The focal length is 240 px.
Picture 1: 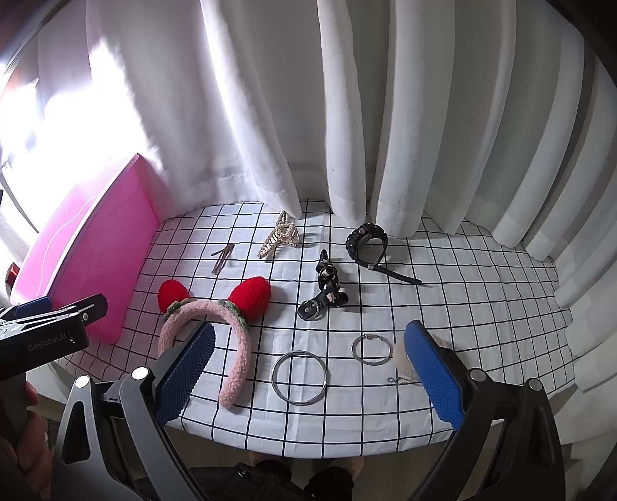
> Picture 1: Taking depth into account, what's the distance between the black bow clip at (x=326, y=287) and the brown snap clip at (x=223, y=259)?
roughly 7.7 inches
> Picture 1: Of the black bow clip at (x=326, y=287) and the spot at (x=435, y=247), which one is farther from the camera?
the spot at (x=435, y=247)
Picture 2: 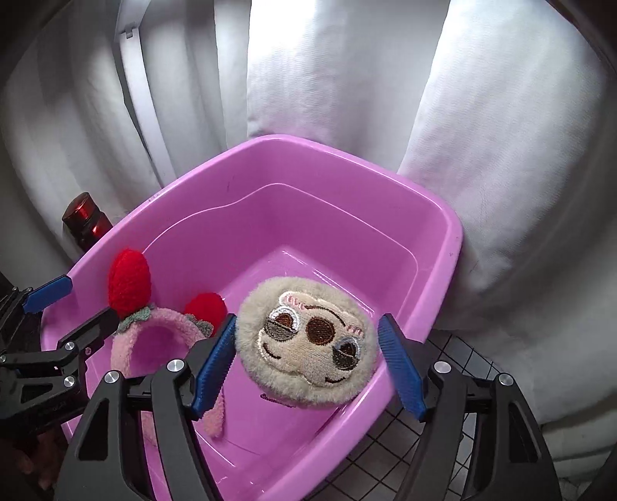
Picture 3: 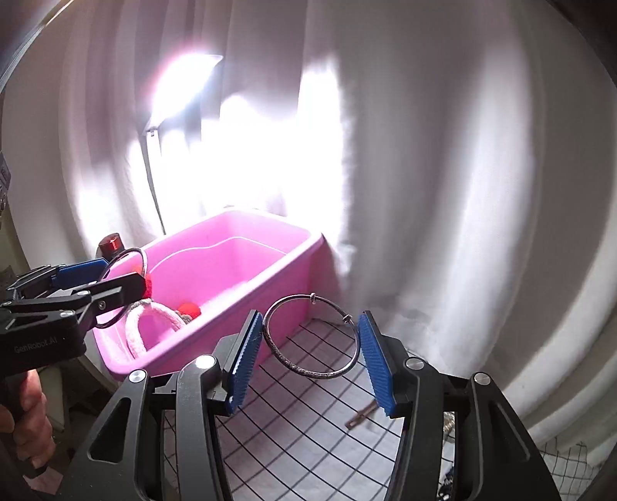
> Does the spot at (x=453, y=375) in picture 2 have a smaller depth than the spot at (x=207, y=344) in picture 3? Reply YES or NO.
YES
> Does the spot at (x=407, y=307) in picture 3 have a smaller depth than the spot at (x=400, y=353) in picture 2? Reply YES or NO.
NO
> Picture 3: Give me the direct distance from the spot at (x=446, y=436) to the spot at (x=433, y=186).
roughly 14.5 inches
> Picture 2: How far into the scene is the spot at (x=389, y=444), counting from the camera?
roughly 8.2 inches
